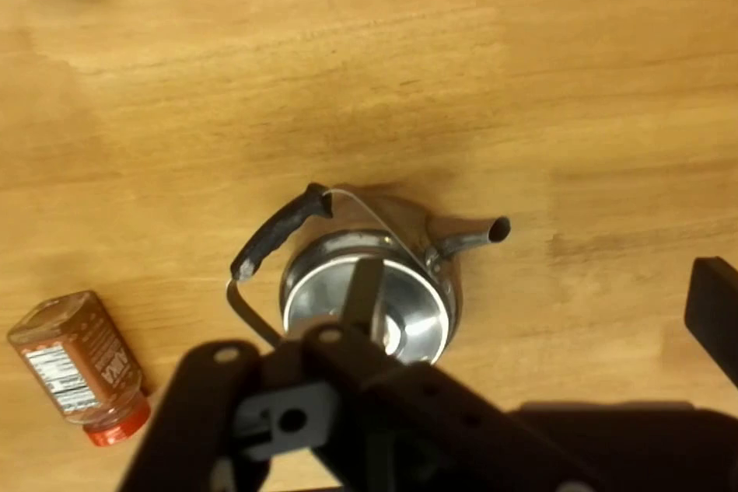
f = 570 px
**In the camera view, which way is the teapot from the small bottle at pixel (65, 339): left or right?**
Right.

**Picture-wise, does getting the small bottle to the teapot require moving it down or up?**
Up.

